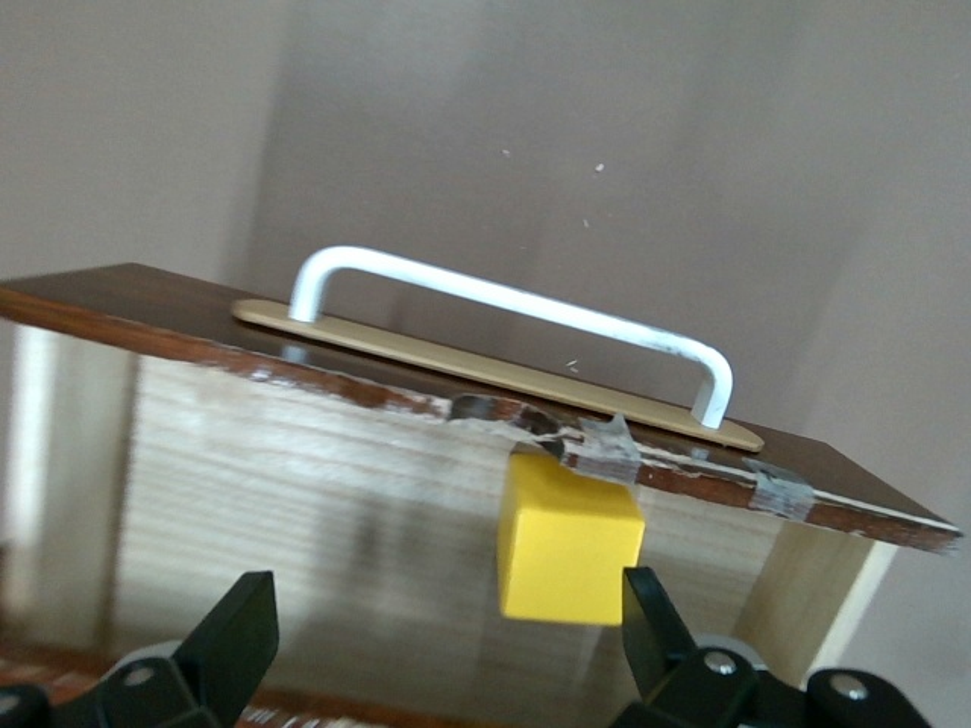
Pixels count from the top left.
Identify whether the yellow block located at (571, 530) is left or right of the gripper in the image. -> right
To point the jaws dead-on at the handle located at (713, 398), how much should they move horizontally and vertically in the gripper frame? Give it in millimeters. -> 94 mm right, 42 mm up
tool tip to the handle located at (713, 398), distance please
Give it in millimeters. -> 118 mm
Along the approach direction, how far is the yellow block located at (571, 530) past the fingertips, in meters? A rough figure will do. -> 0.05 m
